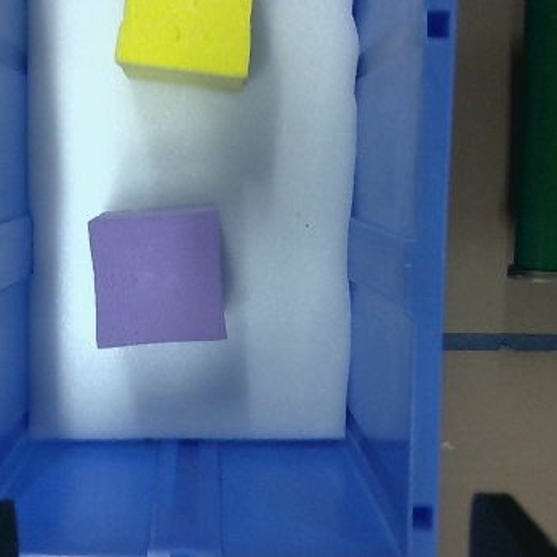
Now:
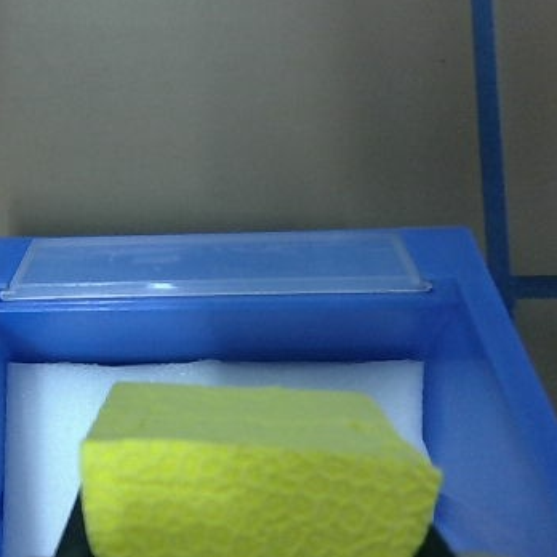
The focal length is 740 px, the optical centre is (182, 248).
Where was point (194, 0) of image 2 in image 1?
out of view
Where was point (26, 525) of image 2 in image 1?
[45, 74]
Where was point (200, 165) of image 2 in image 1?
out of view
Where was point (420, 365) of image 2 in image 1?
out of view
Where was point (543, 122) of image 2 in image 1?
out of view
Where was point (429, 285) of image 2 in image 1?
out of view
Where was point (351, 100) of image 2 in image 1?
out of view
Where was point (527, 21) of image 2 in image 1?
out of view
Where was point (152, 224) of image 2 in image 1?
out of view
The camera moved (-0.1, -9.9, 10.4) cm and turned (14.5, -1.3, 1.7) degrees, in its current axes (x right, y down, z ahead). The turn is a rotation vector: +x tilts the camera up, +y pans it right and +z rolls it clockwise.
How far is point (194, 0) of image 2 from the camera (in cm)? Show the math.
Same point in image 1: out of view, so can't triangulate
Depth: about 35.4 cm
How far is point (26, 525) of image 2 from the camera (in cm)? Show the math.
Same point in image 1: (45, 74)
Lens distortion: small
Corrected for the turn = (45, 74) rotated by (-14.5, 1.3, -1.7) degrees = (63, 268)
Parallax in y = 268 - 525 = -257 px
Pixels from centre = 268 - 248 = 20 px
Depth = (focal length * move down - pixels from centre * move ahead) / parallax = (740 * (-9.9) - 20 * 10.4) / (-257) = (-7326 - 208) / (-257) = -7534 / (-257) = 29.3 cm
